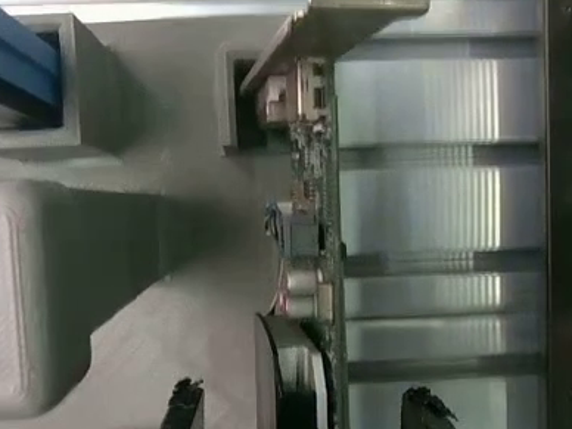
From the camera's viewpoint, the farther of the spot at pixel (140, 189) and the spot at pixel (285, 220) is the spot at pixel (140, 189).
In the depth comparison of the spot at pixel (367, 311) and the spot at pixel (43, 58), the closer one is the spot at pixel (43, 58).
Between the spot at pixel (528, 224) and the spot at pixel (14, 201), the greater distance from the camera belongs to the spot at pixel (528, 224).
